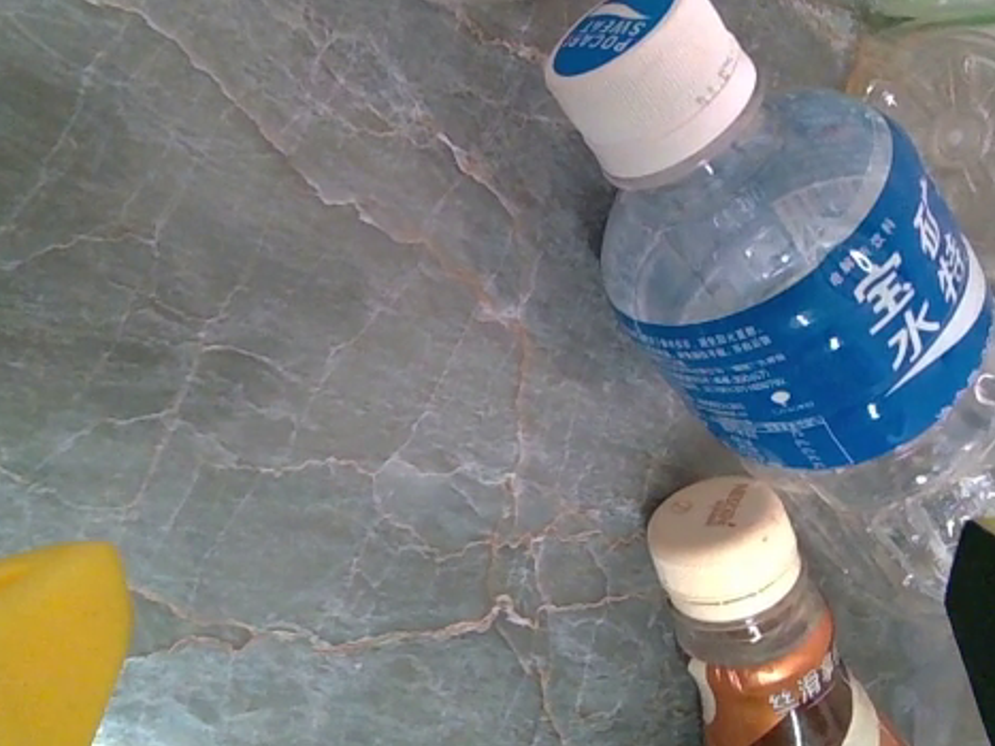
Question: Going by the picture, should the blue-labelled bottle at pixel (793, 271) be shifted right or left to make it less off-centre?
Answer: Left

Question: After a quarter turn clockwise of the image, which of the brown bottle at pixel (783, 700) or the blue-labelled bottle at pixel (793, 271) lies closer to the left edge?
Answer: The brown bottle

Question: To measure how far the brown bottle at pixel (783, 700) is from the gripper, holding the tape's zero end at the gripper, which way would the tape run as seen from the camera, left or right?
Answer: Right

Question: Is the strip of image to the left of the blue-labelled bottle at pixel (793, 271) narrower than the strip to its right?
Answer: No

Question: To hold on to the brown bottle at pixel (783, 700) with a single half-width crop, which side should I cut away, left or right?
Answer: Left

